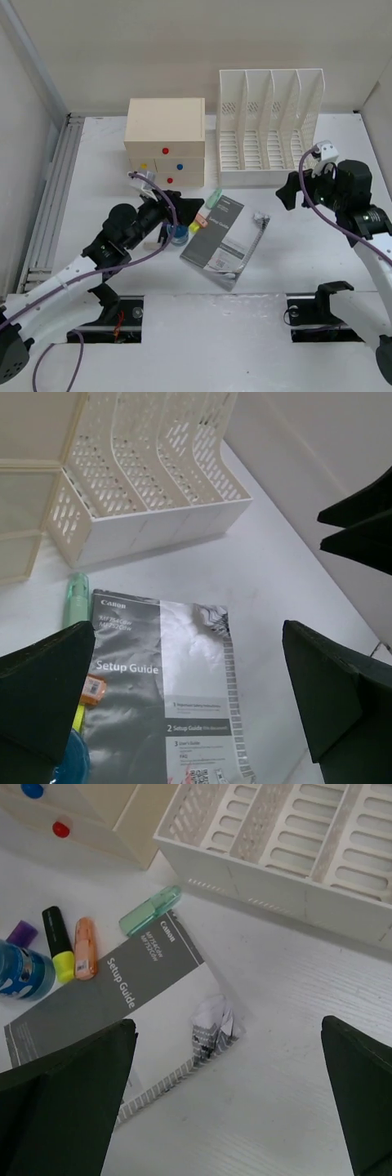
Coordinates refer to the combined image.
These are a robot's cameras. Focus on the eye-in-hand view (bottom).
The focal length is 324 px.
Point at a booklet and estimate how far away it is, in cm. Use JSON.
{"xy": [168, 1037], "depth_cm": 36.4}
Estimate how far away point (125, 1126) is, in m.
0.353
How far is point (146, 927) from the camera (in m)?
0.397
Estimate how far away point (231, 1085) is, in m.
0.342
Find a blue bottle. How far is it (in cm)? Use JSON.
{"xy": [13, 970], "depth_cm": 35.4}
